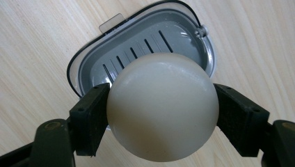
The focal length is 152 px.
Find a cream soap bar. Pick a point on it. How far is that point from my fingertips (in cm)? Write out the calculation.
Where the fingertips would meet: pixel (159, 92), depth ≈ 11.2 cm
Cream soap bar: pixel (161, 105), depth ≈ 7.8 cm
Forward = object depth - fingertip depth = 7.8 - 11.2 = -3.4 cm
Right of the fingertips ≈ -0.1 cm
Down from the fingertips ≈ 0.5 cm
Total distance = sqrt(forward^2 + right^2 + down^2) = sqrt((-3.4)^2 + (-0.1)^2 + 0.5^2) = 3.4 cm
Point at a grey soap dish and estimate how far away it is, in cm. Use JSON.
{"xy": [90, 66], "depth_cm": 17.6}
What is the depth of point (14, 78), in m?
0.182
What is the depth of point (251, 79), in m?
0.191
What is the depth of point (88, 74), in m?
0.176
